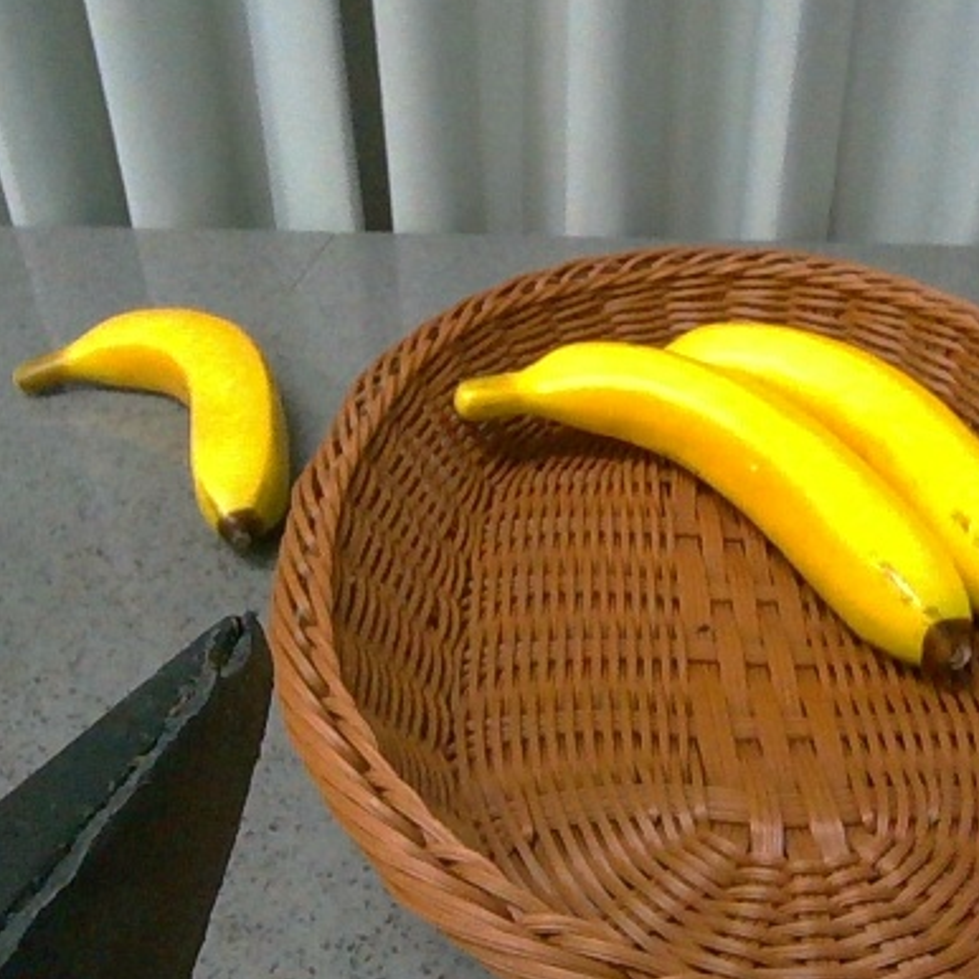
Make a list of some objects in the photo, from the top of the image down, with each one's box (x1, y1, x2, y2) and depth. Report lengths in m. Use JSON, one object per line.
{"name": "yellow banana", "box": [13, 307, 289, 550], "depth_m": 0.371}
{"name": "yellow banana", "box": [454, 342, 971, 675], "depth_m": 0.303}

